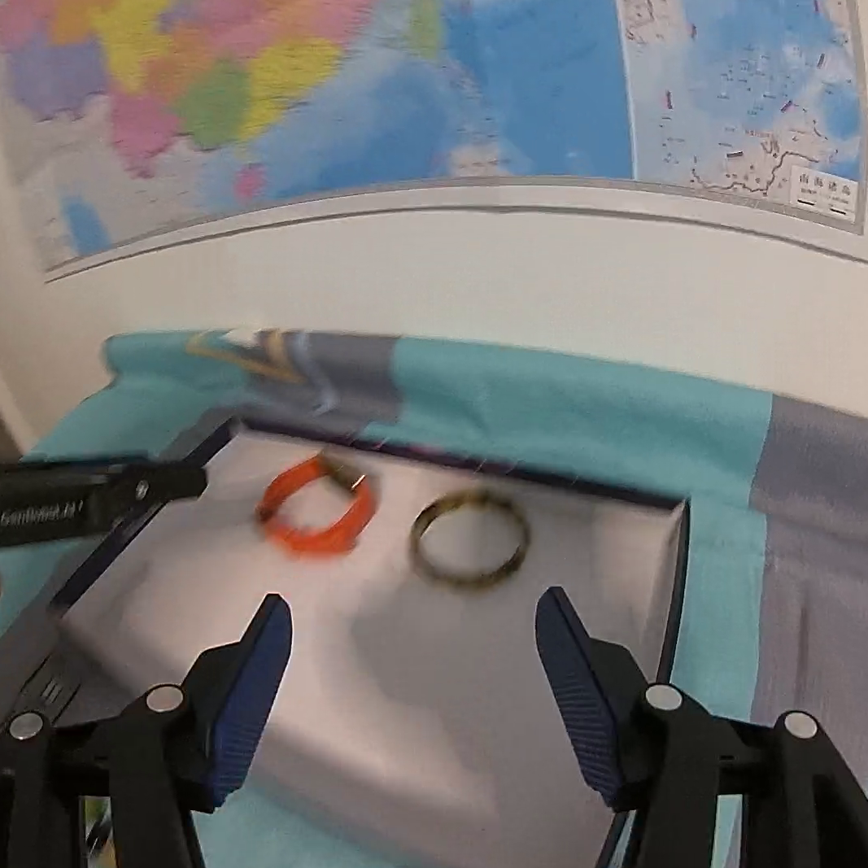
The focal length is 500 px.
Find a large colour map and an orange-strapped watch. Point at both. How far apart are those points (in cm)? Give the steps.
Large colour map: at (266, 82), depth ~ 25.6 cm
Orange-strapped watch: at (338, 538), depth ~ 25.5 cm
Difference across the image ~ 31.4 cm
Depth difference = 25.6 - 25.5 = 0.1 cm
Distance = sqrt(difference across the image**2 + depth difference**2) = sqrt(31.4**2 + 0.1**2) = 31.4 cm
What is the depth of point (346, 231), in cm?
32.0
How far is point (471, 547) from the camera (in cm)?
25.2
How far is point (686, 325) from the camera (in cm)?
24.9
